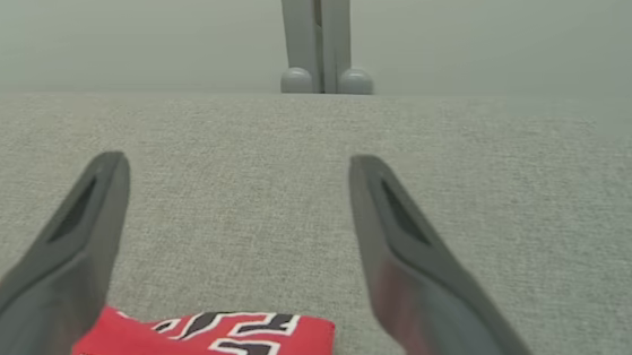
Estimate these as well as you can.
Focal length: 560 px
Kindly provide the distance between point (509,130) and point (189,198).
Options: 0.187 metres | 0.314 metres
0.187 metres

Which object has the greater depth, point (35,37) or point (527,115)?
Options: point (527,115) | point (35,37)
point (35,37)

Estimate the distance from the camera to point (184,332).
Options: 0.069 metres | 0.040 metres | 0.118 metres | 0.203 metres
0.203 metres

